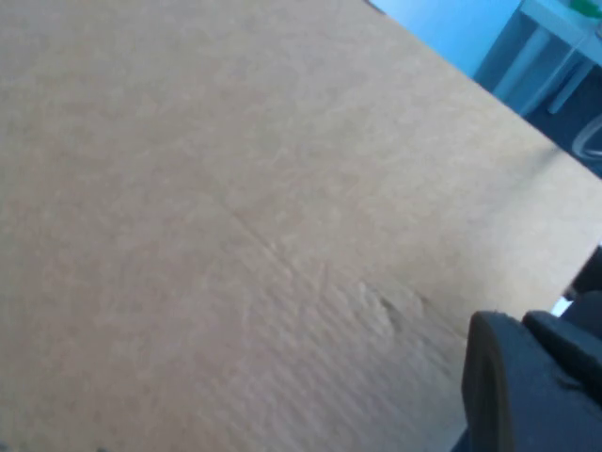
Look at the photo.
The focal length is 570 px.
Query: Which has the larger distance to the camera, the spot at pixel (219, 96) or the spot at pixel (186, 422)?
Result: The spot at pixel (219, 96).
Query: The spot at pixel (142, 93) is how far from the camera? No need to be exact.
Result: 0.20 metres.
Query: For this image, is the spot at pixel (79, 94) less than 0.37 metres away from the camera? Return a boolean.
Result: True
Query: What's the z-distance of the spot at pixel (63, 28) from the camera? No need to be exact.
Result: 0.21 metres.
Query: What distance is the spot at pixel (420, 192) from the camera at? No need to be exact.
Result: 0.22 metres.
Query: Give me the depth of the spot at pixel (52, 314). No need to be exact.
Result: 0.14 metres.
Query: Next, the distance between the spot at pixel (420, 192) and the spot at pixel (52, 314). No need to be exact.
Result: 0.13 metres.
